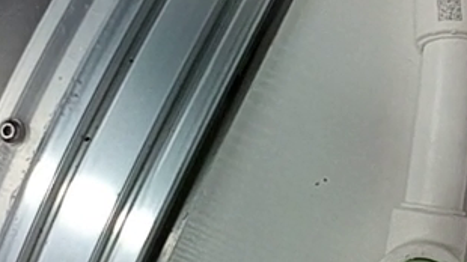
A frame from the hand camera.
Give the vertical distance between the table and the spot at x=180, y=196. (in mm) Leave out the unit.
0
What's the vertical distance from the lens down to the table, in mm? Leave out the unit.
223
